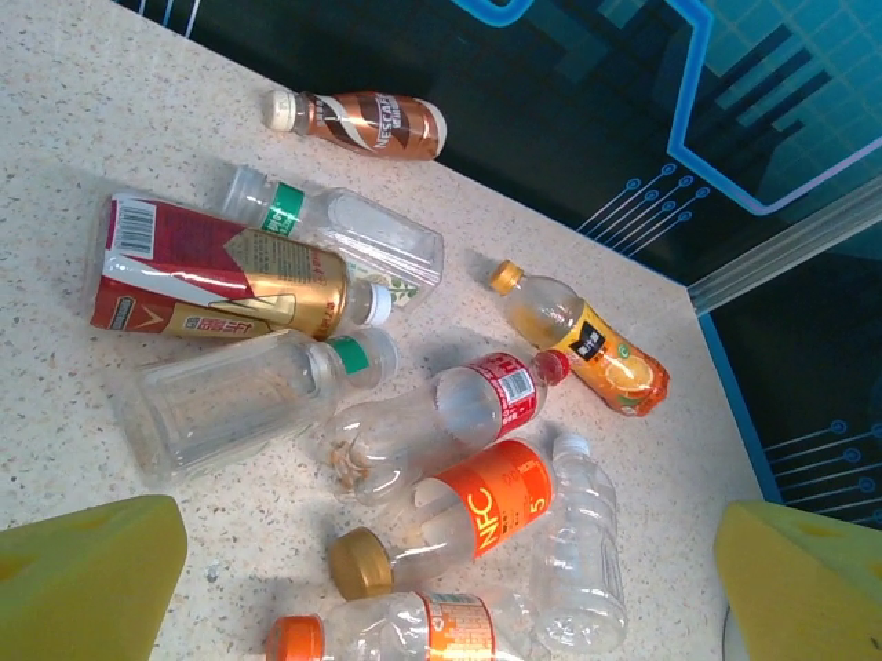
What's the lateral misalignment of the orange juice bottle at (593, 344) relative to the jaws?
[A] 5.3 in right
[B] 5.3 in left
A
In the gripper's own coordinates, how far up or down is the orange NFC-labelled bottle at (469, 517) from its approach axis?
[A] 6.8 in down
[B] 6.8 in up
A
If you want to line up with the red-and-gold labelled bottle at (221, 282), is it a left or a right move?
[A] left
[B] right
A
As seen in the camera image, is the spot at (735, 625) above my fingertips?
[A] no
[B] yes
A
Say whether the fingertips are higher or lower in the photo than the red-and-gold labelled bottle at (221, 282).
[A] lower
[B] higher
A
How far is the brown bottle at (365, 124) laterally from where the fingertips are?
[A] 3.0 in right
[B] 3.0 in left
B
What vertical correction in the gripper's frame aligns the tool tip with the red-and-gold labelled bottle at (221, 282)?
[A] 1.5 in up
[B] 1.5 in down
B
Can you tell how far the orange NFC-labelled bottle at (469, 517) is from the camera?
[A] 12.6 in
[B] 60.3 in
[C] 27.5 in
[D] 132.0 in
A
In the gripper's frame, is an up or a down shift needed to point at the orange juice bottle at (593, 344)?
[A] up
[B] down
B
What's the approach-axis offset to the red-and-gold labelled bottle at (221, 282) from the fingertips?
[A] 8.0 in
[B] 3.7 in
A
